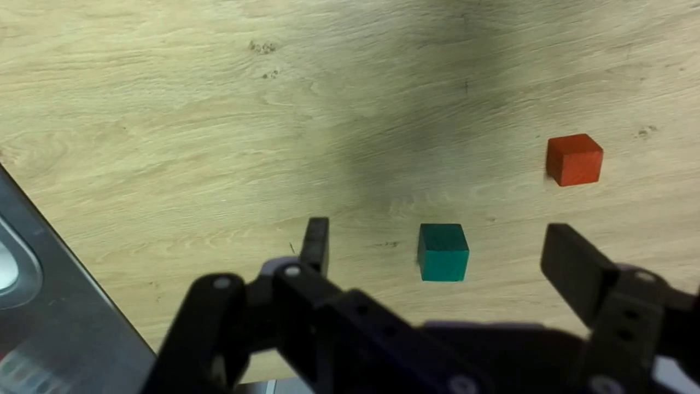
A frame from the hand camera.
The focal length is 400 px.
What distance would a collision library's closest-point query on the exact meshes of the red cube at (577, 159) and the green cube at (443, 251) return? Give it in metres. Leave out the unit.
0.113
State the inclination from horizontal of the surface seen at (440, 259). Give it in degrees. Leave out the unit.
11
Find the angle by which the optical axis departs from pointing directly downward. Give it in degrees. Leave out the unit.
34
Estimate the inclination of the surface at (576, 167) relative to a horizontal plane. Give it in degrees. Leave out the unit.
8
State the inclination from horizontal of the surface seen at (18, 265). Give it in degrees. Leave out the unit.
3
